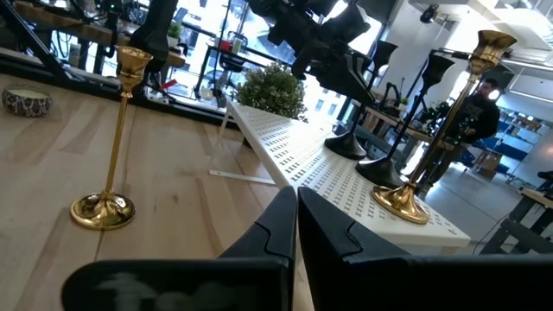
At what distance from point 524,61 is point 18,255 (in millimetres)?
4498

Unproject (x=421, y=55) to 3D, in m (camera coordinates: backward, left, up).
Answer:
(-3.663, -1.916, 1.314)

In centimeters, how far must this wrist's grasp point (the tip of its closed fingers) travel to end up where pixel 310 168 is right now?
21.3

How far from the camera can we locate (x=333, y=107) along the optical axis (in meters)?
4.000

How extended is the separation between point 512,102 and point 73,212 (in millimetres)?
4446

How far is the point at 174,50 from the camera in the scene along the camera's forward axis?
1537 millimetres

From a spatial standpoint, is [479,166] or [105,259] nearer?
[105,259]

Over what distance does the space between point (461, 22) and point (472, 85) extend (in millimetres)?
4170

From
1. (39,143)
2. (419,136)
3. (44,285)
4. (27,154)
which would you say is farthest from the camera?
(419,136)

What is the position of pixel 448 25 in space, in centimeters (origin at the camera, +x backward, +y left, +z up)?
(-355.3, -221.7, 166.3)

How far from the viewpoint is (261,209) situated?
1.524 ft

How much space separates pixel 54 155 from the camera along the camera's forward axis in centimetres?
38.1

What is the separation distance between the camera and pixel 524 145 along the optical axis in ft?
10.662

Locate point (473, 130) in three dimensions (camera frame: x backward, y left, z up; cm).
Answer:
(-261.5, -186.4, 23.7)

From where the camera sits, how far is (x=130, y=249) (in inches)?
11.59

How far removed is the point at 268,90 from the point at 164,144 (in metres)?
0.241

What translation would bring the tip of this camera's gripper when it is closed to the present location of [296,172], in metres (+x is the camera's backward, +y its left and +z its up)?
(-0.185, -0.013, 0.002)

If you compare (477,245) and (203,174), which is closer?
(203,174)

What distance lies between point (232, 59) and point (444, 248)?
3159 millimetres

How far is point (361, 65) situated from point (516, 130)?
401.3cm

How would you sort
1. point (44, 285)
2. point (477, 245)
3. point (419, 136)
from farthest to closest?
point (477, 245), point (419, 136), point (44, 285)

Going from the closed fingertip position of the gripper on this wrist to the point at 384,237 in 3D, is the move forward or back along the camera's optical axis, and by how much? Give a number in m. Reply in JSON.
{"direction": "forward", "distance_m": 0.138}

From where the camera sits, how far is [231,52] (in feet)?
10.206

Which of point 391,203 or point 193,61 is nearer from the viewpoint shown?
point 391,203

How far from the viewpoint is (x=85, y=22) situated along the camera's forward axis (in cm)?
136.6

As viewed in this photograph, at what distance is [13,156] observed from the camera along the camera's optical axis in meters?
0.349

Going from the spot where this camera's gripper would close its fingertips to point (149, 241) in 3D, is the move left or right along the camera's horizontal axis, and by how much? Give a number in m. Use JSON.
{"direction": "left", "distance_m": 0.150}
